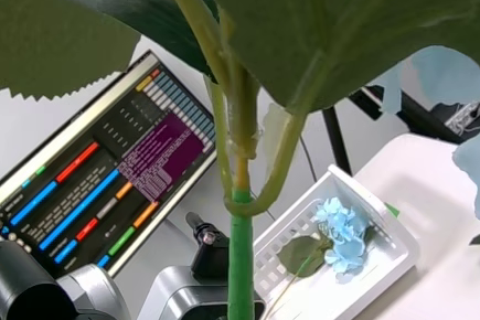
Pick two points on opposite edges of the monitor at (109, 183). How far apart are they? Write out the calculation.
Real span ~ 59.1 cm
Endpoints: (61, 128), (148, 227)
Span in the image = sqrt((148 - 61)**2 + (227 - 128)**2) = 132 px
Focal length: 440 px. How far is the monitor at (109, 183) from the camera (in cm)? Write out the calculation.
Distance from the camera = focal length * real span / span in the image = 440 * 59.1 / 132 = 197.0 cm
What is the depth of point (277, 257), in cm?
92.1
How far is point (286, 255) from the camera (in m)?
0.908
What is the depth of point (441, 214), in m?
0.725
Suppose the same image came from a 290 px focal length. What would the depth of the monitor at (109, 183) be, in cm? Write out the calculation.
Distance from the camera = focal length * real span / span in the image = 290 * 59.1 / 132 = 129.8 cm
